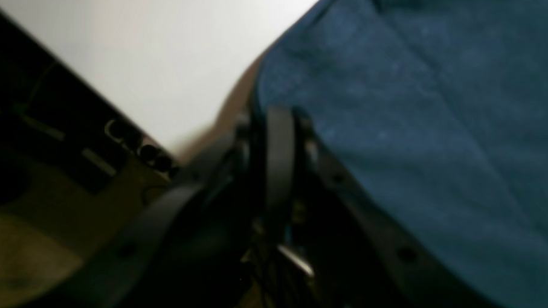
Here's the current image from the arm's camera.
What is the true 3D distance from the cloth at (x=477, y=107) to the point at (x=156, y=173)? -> about 65.7 centimetres
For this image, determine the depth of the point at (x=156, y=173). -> about 70.2 centimetres
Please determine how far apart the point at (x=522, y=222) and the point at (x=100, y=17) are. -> about 19.6 centimetres
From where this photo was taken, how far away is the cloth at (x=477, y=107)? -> about 14.5 centimetres
